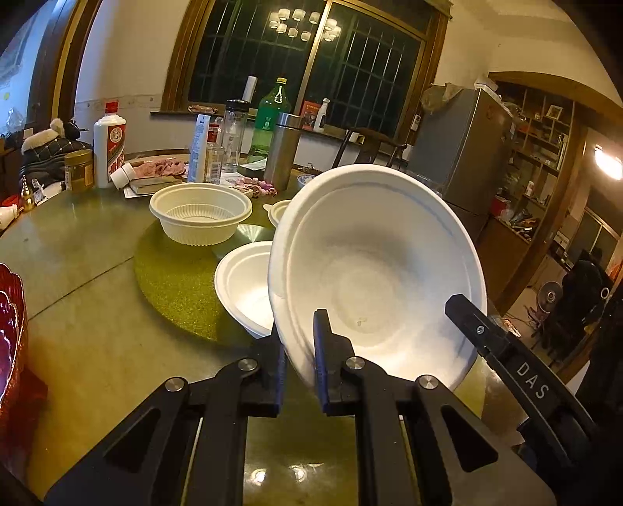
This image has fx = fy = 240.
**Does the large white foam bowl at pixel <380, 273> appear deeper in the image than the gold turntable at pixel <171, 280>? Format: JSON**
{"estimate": false}

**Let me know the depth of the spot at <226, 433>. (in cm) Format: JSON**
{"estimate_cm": 4.7}

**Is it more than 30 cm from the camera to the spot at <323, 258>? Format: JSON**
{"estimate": false}

